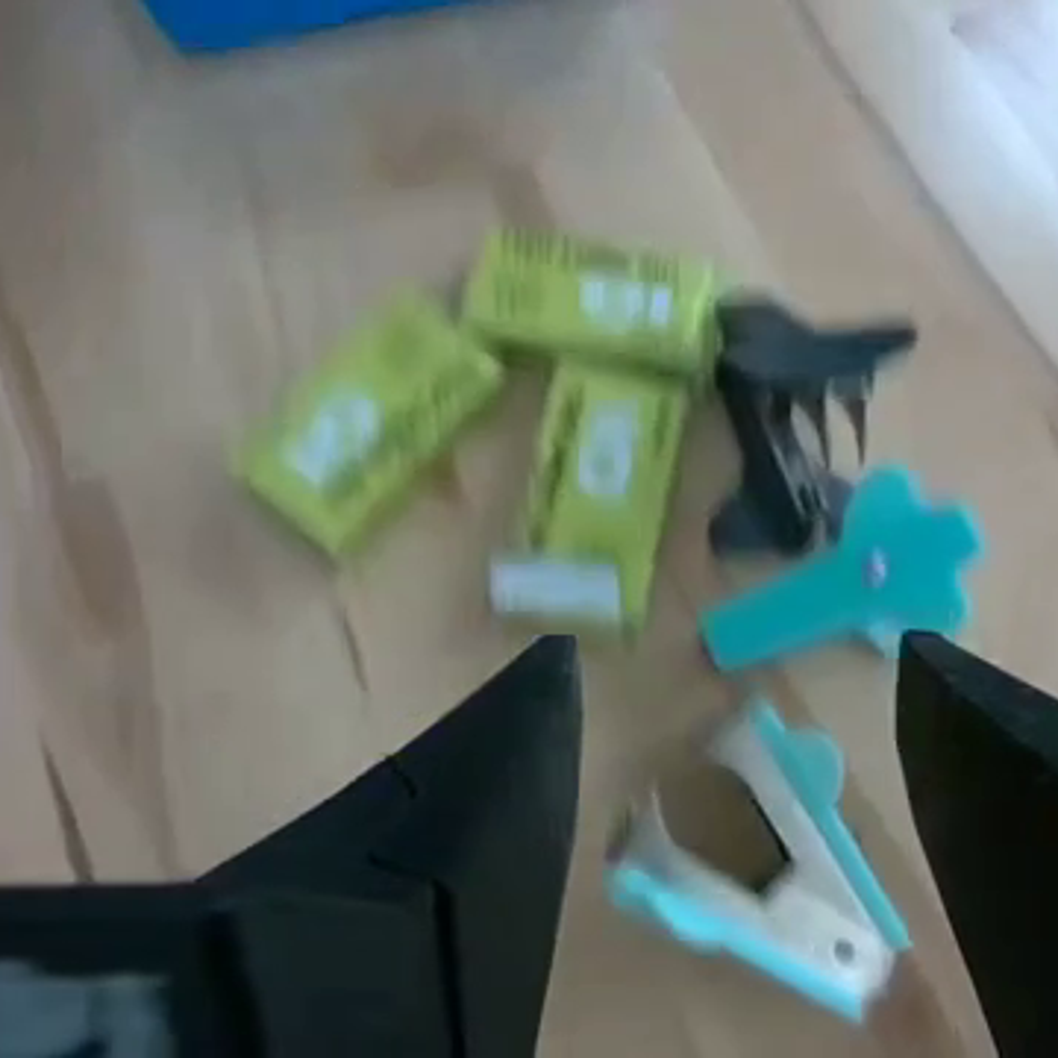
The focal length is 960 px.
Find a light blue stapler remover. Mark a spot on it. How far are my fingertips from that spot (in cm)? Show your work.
Where the fingertips would meet: at (764, 693), depth ≈ 10.9 cm
Light blue stapler remover: at (812, 927), depth ≈ 16.7 cm
Forward = object depth - fingertip depth = 16.7 - 10.9 = 5.8 cm
Right of the fingertips ≈ 1.4 cm
Down from the fingertips ≈ 5.1 cm
Straight-line distance = √(forward² + right² + down²) = √(5.8² + 1.4² + 5.1²) = 7.8 cm
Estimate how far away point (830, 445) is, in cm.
21.6
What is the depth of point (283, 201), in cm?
22.0
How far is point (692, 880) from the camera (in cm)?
16.1
